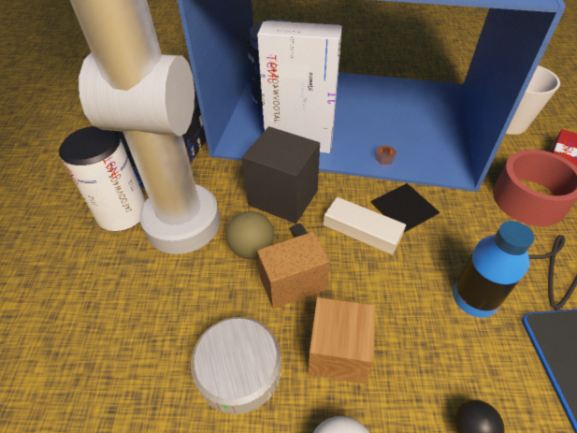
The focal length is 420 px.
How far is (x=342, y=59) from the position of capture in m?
0.80

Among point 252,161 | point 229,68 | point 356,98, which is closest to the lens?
point 252,161

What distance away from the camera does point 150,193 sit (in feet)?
1.52

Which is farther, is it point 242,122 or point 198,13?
point 242,122

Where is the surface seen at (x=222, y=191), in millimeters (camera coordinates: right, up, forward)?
(-92, 35, 582)

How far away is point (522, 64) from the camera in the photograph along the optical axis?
1.509 ft

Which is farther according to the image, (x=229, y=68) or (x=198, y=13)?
(x=229, y=68)

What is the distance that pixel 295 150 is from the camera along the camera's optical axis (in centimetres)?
50.3

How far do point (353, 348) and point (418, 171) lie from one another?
1.015 feet

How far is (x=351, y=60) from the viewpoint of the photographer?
80.1 centimetres

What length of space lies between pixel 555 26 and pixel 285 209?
0.33 meters

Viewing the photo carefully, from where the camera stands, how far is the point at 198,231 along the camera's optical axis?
49.5cm

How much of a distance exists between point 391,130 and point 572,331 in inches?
14.16

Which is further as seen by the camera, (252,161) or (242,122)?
(242,122)

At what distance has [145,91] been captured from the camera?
0.36m

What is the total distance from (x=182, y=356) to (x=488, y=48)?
58.0 centimetres

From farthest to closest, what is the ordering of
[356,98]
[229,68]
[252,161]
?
1. [356,98]
2. [229,68]
3. [252,161]

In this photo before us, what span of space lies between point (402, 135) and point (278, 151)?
241 mm

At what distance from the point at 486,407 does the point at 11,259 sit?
54.2 cm

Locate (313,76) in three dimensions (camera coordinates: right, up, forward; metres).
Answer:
(0.032, 0.177, 0.529)

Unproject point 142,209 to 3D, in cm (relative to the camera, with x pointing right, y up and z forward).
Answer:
(-18.0, 0.9, 51.6)

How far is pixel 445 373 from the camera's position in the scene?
416 mm

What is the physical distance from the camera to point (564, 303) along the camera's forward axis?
1.505ft
